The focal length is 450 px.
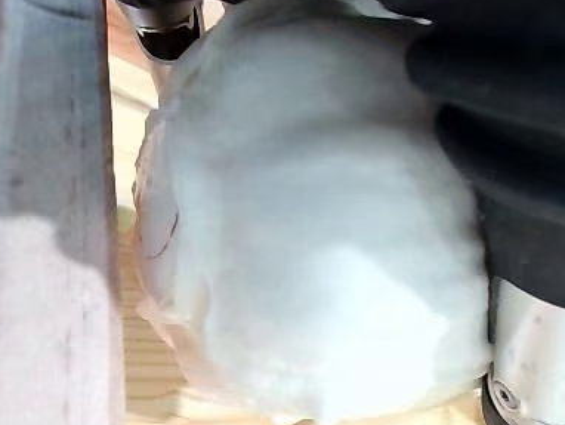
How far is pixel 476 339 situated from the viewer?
73 millimetres

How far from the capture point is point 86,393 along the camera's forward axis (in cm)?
6.7

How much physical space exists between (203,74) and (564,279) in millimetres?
68

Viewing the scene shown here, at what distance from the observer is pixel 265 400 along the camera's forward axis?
0.244 feet

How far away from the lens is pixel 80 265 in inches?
3.03

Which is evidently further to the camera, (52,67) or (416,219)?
(52,67)

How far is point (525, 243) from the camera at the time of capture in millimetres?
62

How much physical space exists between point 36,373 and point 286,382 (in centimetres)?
3.7

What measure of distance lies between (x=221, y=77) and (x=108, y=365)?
0.051 metres

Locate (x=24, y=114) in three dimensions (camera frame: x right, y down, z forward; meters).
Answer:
(-0.046, -0.017, 0.086)

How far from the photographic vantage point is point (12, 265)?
7.2 centimetres

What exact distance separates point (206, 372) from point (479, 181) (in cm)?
5.7

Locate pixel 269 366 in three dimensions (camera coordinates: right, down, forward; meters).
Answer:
(-0.002, 0.025, 0.072)

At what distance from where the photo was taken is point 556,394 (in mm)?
68

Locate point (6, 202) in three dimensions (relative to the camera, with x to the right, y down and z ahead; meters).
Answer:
(-0.044, -0.001, 0.076)

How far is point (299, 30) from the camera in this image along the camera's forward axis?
0.261 ft

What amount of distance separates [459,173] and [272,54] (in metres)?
0.037

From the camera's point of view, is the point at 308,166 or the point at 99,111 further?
the point at 99,111

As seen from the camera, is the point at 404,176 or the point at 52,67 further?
the point at 52,67

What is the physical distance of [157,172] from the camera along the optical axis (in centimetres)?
8.4

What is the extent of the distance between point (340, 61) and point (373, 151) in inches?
0.64
